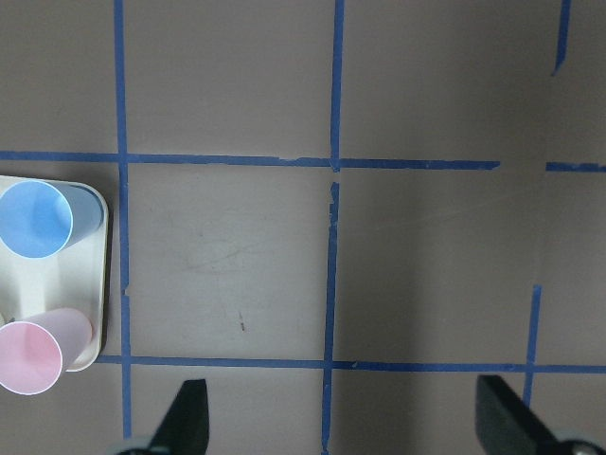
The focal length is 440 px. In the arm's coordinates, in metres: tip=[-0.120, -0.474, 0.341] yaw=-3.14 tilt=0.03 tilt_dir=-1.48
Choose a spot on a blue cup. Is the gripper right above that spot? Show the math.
Blue cup: at (44, 217)
Going straight down, the gripper lands at: (319, 254)
Gap right in the picture ~ -0.302 m
Gap up in the picture ~ 0.050 m
Picture right, in the arm's axes = (cos(yaw), sin(yaw)) = (cos(-3.14), sin(-3.14)) = (-1.000, -0.002)
Picture up, in the arm's axes = (-sin(yaw), cos(yaw)) = (0.002, -1.000)
Move = gap right * picture right + gap up * picture up = -0.302 * (-1.000, -0.002) + 0.050 * (0.002, -1.000) = (0.302, -0.049) m
New position = tip + move = (-0.120, -0.474) + (0.302, -0.049) = (0.182, -0.523) m
Length of the move = sqrt(0.302**2 + (-0.049)**2) = 0.306 m
Lined up (within 0.02 m)? 0.306 >= 0.02, so no
